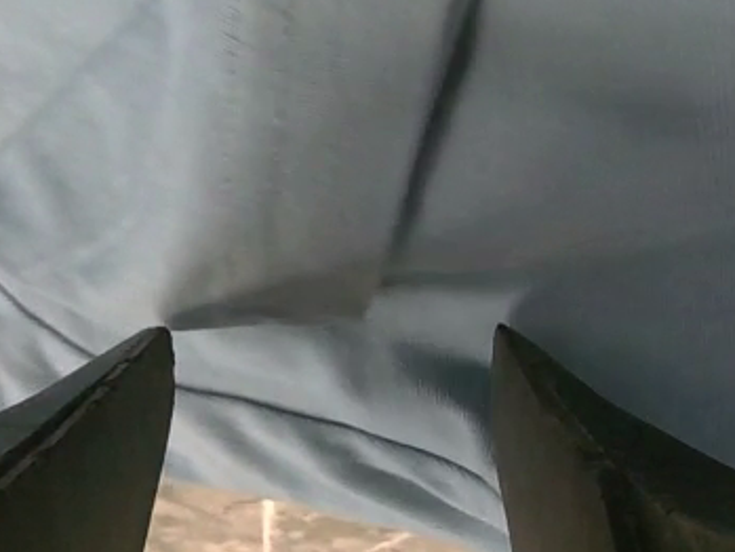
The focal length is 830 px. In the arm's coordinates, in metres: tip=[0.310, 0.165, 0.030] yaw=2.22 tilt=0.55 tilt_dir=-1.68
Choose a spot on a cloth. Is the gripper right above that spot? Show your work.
Cloth: at (329, 62)
Going straight down, the gripper lands at: (372, 298)
Offset right in the picture ≈ -0.004 m
Offset up in the picture ≈ 0.049 m
Picture right, in the arm's axes = (cos(yaw), sin(yaw)) = (cos(2.22), sin(2.22)) = (-0.605, 0.797)
Picture up, in the arm's axes = (-sin(yaw), cos(yaw)) = (-0.797, -0.605)
Move = offset right * picture right + offset up * picture up = -0.004 * (-0.605, 0.797) + 0.049 * (-0.797, -0.605) = (-0.037, -0.033) m
New position = tip + move = (0.310, 0.165) + (-0.037, -0.033) = (0.273, 0.132) m
Length of the move = sqrt((-0.037)^2 + (-0.033)^2) = 0.050 m
Lined up (within 0.02 m)? 0.050 >= 0.02, so no
